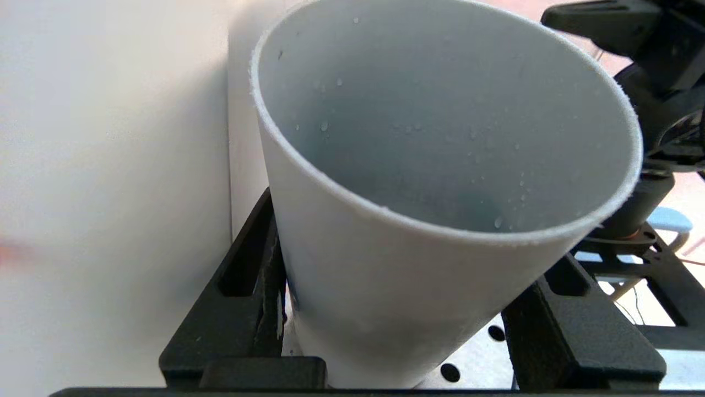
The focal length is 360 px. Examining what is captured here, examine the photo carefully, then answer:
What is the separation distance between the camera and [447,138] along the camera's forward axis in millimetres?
117

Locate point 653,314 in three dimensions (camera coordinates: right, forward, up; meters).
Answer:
(0.273, 0.322, -0.104)

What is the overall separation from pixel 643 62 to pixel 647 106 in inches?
1.63

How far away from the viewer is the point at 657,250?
0.378 metres

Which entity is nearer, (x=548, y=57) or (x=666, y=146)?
(x=548, y=57)

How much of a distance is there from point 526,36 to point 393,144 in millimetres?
50

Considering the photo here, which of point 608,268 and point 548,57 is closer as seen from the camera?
point 548,57

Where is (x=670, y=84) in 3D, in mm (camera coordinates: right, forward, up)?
(229, 256, 84)

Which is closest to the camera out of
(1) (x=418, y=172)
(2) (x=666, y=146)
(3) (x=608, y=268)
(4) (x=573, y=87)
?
(4) (x=573, y=87)

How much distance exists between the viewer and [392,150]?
0.409 ft

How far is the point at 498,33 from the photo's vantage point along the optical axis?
96 mm

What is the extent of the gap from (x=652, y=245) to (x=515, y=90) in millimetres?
395

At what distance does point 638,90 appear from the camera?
0.301m

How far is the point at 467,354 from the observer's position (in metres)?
0.223

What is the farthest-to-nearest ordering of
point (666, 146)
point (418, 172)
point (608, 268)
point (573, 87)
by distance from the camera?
point (608, 268)
point (666, 146)
point (418, 172)
point (573, 87)

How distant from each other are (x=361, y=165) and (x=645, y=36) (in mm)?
278

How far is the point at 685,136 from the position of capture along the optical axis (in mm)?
291

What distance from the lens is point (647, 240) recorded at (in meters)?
0.367

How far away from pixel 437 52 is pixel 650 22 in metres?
0.263

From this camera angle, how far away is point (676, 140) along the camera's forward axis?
0.295 meters

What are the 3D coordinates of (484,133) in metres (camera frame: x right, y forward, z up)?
(0.040, 0.108, 0.021)

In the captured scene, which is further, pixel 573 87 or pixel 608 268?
pixel 608 268
